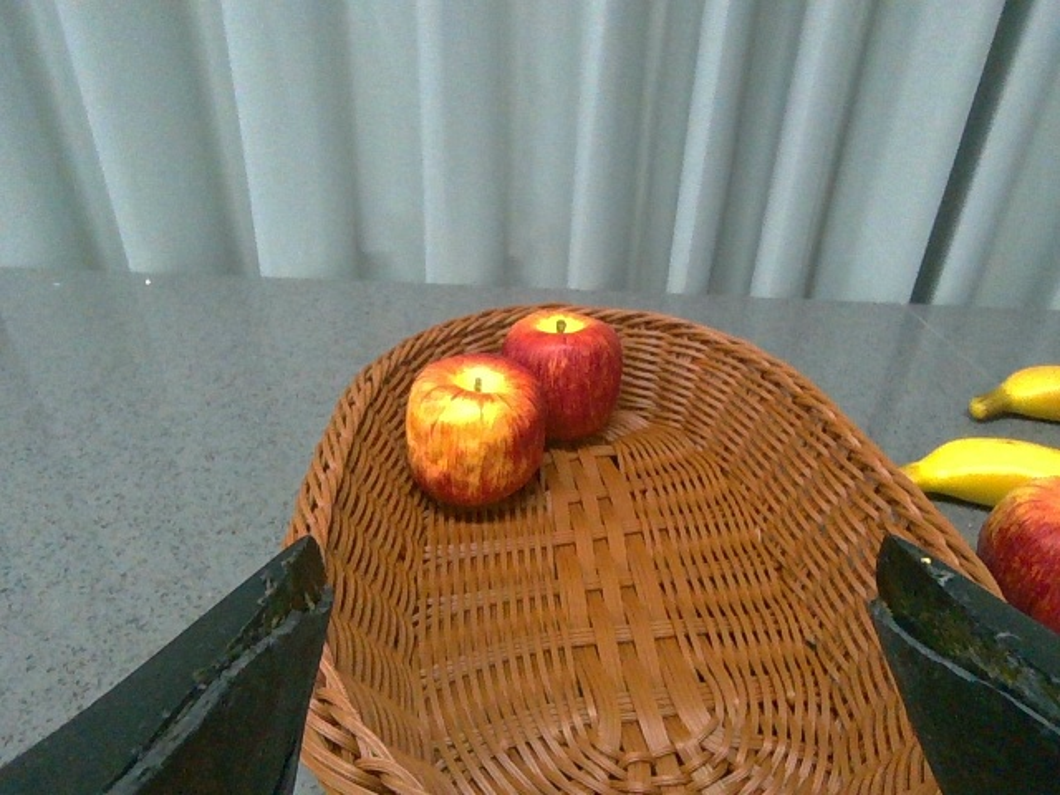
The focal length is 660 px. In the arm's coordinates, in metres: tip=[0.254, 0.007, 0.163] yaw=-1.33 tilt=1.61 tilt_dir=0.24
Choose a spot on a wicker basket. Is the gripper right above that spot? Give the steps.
Wicker basket: at (646, 625)
Going straight down, the gripper lands: below the picture
Error right in the picture ≈ 0.044 m
Error up in the picture ≈ 0.116 m
Picture right, in the arm's axes = (cos(yaw), sin(yaw)) = (cos(-1.33), sin(-1.33)) = (0.238, -0.971)
Picture up, in the arm's axes = (-sin(yaw), cos(yaw)) = (0.971, 0.238)
Move = error right * picture right + error up * picture up = 0.044 * (0.238, -0.971) + 0.116 * (0.971, 0.238) = (0.123, -0.015) m
New position = tip + move = (0.254, 0.007) + (0.123, -0.015) = (0.377, -0.008) m
Distance to move = sqrt(0.123^2 + (-0.015)^2) = 0.124 m
Lined up (within 0.02 m)? 0.124 >= 0.02, so no
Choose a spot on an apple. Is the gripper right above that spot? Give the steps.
Apple: at (568, 348)
Going straight down, the gripper lands: below the picture
Error right in the picture ≈ 0.015 m
Error up in the picture ≈ 0.235 m
Picture right, in the arm's axes = (cos(yaw), sin(yaw)) = (cos(-1.33), sin(-1.33)) = (0.238, -0.971)
Picture up, in the arm's axes = (-sin(yaw), cos(yaw)) = (0.971, 0.238)
Move = error right * picture right + error up * picture up = 0.015 * (0.238, -0.971) + 0.235 * (0.971, 0.238) = (0.232, 0.041) m
New position = tip + move = (0.254, 0.007) + (0.232, 0.041) = (0.486, 0.048) m
Distance to move = sqrt(0.232^2 + 0.041^2) = 0.236 m
Lined up (within 0.02 m)? 0.236 >= 0.02, so no
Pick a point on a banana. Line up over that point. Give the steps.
Banana: at (978, 471)
Going straight down, the gripper lands: below the picture
Error right in the picture ≈ 0.237 m
Error up in the picture ≈ 0.216 m
Picture right, in the arm's axes = (cos(yaw), sin(yaw)) = (cos(-1.33), sin(-1.33)) = (0.238, -0.971)
Picture up, in the arm's axes = (-sin(yaw), cos(yaw)) = (0.971, 0.238)
Move = error right * picture right + error up * picture up = 0.237 * (0.238, -0.971) + 0.216 * (0.971, 0.238) = (0.266, -0.179) m
New position = tip + move = (0.254, 0.007) + (0.266, -0.179) = (0.520, -0.172) m
Distance to move = sqrt(0.266^2 + (-0.179)^2) = 0.321 m
Lined up to begin with (within 0.02 m)? 0.321 >= 0.02, so no
